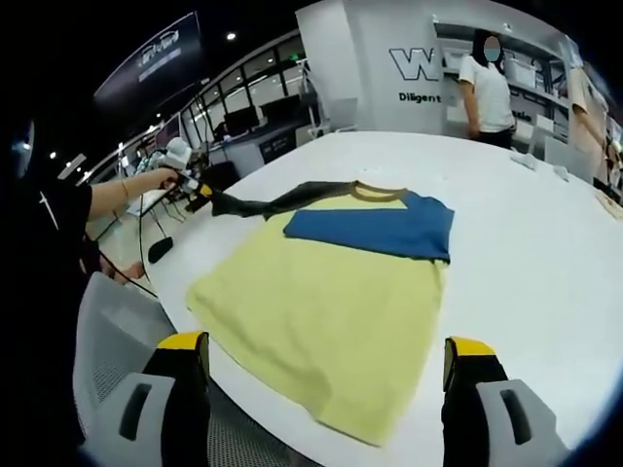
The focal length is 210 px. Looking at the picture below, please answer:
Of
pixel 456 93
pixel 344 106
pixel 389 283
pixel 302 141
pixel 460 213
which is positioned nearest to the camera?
pixel 389 283

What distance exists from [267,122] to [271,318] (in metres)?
3.860

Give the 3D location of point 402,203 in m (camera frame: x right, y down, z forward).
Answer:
(0.158, -0.079, 0.381)

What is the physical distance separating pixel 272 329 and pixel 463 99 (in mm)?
1523

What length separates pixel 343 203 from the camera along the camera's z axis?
42.7 cm

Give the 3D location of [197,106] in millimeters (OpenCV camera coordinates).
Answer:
(-3470, -3795, 3928)

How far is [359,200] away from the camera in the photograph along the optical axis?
42.3cm

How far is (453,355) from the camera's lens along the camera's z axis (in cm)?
7.0

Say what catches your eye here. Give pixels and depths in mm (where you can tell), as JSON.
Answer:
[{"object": "white table", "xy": [526, 242]}, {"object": "yellow T-shirt", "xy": [320, 317], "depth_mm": 234}]

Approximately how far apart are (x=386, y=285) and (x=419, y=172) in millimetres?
393

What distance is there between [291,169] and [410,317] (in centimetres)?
63.2

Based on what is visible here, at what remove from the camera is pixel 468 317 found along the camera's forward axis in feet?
0.615

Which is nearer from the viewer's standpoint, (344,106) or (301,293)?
(301,293)

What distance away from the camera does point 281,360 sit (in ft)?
0.646

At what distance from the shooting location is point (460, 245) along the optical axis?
0.898ft

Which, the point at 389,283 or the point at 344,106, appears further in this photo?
the point at 344,106

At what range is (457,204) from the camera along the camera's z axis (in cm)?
35.6

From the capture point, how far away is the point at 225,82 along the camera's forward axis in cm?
321.6
